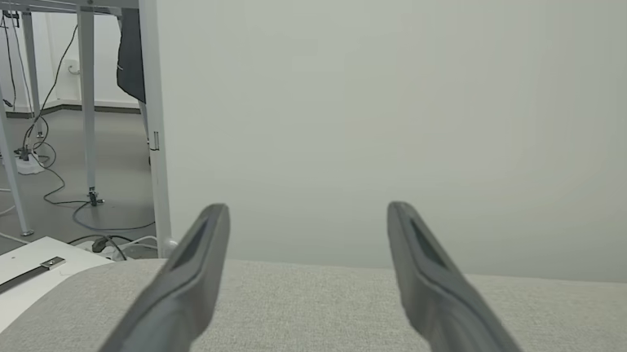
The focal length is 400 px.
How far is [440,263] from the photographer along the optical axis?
9.0 centimetres

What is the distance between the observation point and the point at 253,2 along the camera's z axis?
0.567 meters

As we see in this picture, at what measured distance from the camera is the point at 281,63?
1.938 feet

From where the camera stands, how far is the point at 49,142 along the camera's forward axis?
6.155 ft

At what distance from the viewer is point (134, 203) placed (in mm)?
1345

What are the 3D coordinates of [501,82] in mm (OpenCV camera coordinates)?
(267, -133, 583)

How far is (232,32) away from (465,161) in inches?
15.72

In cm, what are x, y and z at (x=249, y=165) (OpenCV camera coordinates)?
(-10.5, -1.8, 64.4)

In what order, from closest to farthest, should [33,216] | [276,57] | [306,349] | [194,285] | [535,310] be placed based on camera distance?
[194,285]
[306,349]
[535,310]
[276,57]
[33,216]

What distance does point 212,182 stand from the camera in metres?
0.657

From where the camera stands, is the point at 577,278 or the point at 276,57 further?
the point at 577,278

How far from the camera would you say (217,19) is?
576mm

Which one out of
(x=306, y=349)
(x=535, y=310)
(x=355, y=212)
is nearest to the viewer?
(x=306, y=349)

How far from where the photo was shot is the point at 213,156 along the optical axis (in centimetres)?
64.1

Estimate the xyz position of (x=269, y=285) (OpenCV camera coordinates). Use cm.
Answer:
(-4.6, 11.4, 41.0)

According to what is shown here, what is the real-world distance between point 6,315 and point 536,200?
842mm

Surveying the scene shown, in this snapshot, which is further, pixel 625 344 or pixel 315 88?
pixel 315 88

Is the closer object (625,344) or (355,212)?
(625,344)

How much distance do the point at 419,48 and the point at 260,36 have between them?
227 mm

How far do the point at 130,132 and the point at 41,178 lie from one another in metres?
0.815

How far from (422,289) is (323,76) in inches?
21.12

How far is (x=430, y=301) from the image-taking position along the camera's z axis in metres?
0.083

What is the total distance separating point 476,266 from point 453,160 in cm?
19.4
